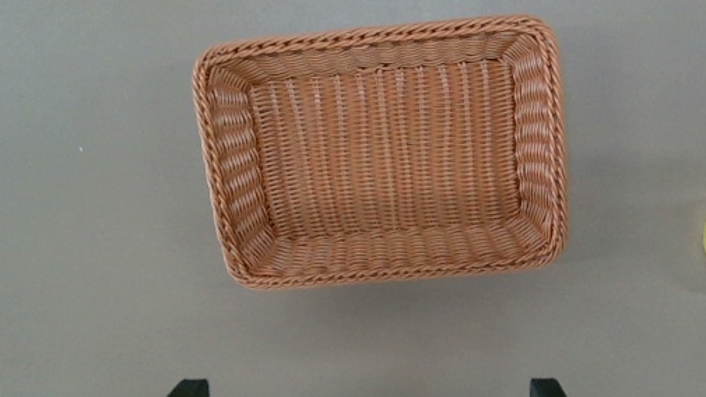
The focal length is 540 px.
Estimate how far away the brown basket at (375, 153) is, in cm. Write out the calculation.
True span ≈ 34.2 cm
Edges: (207, 168), (562, 138)
Span in pixels = √((562 - 207)² + (168 - 138)²) = 356 px
Depth = focal length · true span / span in pixels = 540 · 34.2 / 356 = 51.9 cm
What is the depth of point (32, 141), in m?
0.577
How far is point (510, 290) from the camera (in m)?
0.600
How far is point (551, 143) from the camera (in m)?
0.517
